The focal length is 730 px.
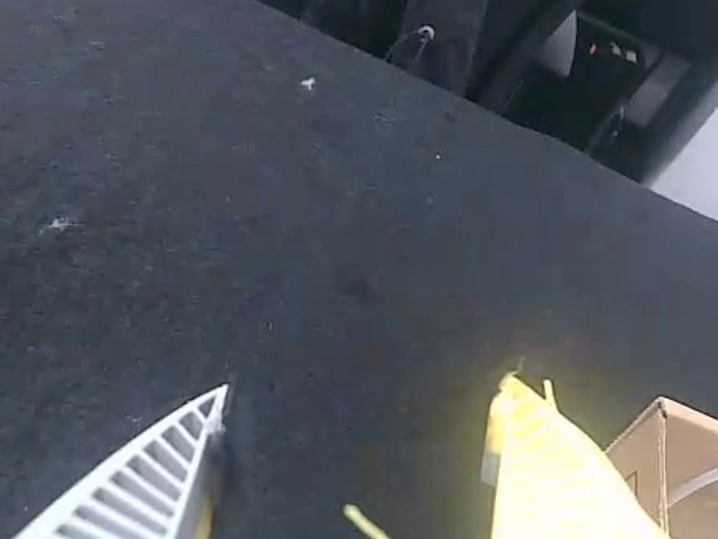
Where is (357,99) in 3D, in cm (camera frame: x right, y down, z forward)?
(-0.1, -9.2, 39.8)

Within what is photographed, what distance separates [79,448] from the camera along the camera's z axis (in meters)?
0.21

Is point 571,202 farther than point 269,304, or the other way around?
point 571,202

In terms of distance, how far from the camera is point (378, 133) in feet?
1.25

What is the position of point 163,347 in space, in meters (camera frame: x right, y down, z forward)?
(-0.067, 0.027, 0.246)

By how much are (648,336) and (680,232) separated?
9.7cm

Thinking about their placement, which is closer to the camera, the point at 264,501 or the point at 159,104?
the point at 264,501

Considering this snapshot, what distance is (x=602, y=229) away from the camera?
0.39 metres

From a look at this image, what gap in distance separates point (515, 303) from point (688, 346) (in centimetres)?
9.0

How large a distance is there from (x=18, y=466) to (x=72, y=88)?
186mm

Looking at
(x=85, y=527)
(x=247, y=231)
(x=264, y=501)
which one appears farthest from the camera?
(x=247, y=231)

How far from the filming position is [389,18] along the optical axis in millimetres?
552

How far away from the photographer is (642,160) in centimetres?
172.5

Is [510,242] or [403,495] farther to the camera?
[510,242]

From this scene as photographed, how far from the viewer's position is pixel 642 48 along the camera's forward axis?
5.161 ft

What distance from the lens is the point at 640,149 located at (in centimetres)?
171.2

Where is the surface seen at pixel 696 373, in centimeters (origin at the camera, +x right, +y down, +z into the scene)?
(15.2, 4.7, 33.9)

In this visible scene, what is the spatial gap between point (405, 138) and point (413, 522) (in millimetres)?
215

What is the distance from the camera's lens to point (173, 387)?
23.7 cm

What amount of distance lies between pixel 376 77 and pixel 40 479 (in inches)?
11.68

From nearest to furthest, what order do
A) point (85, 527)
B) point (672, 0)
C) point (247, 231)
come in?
point (85, 527), point (247, 231), point (672, 0)

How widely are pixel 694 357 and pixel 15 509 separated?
29.3cm

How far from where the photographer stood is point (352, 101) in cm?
39.5
